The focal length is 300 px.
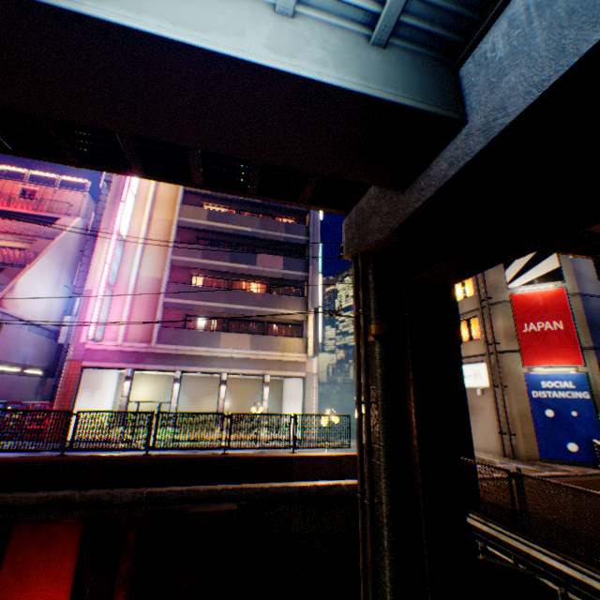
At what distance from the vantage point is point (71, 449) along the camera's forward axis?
9031 mm

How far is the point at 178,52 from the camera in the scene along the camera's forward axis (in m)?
4.58

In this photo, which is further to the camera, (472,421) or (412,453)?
(472,421)

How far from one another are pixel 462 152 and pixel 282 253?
20.3m

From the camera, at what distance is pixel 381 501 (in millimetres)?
8109

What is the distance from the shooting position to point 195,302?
20734 millimetres

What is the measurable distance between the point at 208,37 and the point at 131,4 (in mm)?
1128

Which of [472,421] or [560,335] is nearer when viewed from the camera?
[560,335]

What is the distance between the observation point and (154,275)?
20.7 metres

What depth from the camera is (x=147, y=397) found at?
25062mm

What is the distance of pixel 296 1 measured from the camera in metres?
5.24

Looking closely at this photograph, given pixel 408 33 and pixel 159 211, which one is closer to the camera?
pixel 408 33

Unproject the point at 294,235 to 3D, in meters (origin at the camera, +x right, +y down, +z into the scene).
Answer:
(-0.42, -5.18, 24.22)

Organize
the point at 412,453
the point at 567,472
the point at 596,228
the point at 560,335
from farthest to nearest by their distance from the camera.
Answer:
the point at 560,335 > the point at 567,472 > the point at 596,228 > the point at 412,453

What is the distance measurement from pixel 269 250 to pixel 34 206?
20.9 meters

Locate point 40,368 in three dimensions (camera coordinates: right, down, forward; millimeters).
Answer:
(-18996, 5050, 21984)

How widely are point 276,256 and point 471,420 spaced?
17.6m

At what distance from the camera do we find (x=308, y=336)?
21.4 metres

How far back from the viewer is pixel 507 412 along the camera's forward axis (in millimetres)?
17078

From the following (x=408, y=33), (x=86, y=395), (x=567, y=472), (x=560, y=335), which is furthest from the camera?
(x=86, y=395)

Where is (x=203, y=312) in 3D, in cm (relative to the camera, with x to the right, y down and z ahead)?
(-705, 93, 2200)

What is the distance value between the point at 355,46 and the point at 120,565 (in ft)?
40.7

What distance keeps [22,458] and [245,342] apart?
13.2 meters
